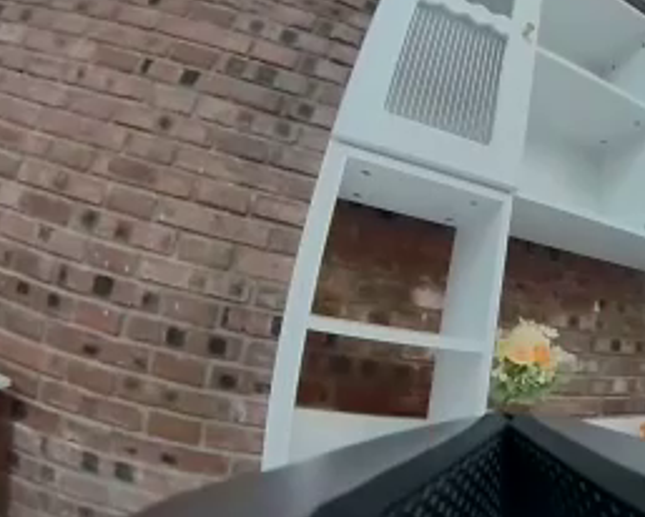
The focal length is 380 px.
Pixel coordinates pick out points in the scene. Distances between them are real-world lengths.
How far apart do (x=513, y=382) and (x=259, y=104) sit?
31.54 inches

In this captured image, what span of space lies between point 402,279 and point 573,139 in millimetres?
603

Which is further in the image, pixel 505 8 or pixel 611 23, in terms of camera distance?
pixel 611 23

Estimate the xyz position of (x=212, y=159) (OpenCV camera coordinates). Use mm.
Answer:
(-247, -209, 879)

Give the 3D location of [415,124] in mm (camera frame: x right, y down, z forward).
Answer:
(129, -205, 551)

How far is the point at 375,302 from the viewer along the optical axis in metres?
0.845

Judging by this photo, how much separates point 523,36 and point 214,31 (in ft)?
2.421

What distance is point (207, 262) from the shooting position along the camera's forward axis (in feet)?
2.790

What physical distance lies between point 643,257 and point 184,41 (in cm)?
125.0

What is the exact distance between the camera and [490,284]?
1.797 feet

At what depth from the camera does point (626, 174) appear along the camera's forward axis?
2.335 feet

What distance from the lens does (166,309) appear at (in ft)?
2.743

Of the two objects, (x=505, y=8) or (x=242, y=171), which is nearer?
(x=505, y=8)

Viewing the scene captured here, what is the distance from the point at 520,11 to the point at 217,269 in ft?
2.655

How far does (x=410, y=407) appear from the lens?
0.818m

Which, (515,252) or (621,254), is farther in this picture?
(515,252)

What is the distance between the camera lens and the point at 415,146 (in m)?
0.546

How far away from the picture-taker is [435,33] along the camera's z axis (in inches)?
22.73

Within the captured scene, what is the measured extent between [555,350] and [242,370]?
0.614 metres

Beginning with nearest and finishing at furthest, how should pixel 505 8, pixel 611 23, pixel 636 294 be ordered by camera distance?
pixel 505 8, pixel 611 23, pixel 636 294

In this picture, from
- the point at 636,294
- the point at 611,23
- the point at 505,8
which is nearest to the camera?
the point at 505,8

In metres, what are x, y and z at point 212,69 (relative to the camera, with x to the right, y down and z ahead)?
(-0.286, -0.430, 0.906)

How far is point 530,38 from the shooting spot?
22.77 inches
